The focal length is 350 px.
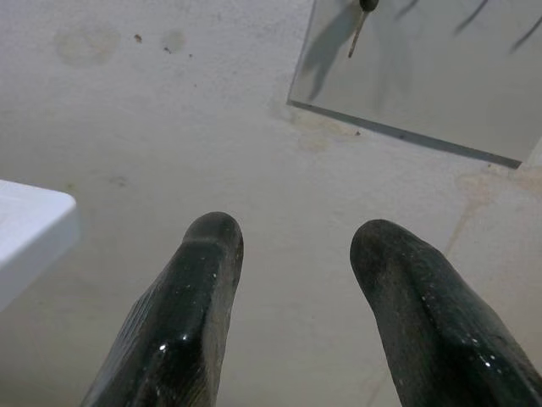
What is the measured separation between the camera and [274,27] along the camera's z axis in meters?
0.36

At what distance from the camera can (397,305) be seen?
0.07m

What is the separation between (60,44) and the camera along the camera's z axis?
389 mm

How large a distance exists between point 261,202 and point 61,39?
0.30m

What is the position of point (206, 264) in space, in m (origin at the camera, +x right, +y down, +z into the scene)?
(-0.014, 0.013, 0.070)

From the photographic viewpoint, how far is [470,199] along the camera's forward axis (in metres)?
0.43

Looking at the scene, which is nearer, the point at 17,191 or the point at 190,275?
the point at 190,275

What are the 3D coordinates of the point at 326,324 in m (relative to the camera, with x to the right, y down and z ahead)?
(0.078, 0.195, 0.537)

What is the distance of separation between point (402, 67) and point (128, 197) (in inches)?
14.98

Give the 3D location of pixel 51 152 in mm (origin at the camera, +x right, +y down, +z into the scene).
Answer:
(-299, -63, 449)

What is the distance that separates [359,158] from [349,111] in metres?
0.06

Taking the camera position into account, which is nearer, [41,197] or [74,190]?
[41,197]

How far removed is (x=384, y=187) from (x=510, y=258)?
0.684 feet

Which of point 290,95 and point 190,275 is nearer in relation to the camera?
point 190,275

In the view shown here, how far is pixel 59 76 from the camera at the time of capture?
0.41 meters

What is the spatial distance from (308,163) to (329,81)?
99mm

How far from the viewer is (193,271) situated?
0.221ft

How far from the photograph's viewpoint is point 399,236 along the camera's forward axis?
87 millimetres

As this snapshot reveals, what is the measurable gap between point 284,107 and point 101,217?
305 mm

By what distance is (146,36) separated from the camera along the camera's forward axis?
0.38 metres

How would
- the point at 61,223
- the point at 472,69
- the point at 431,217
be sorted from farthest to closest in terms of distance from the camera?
1. the point at 431,217
2. the point at 472,69
3. the point at 61,223

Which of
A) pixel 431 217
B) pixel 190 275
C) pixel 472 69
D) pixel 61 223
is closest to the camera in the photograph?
pixel 190 275

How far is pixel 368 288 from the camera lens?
9.5 centimetres
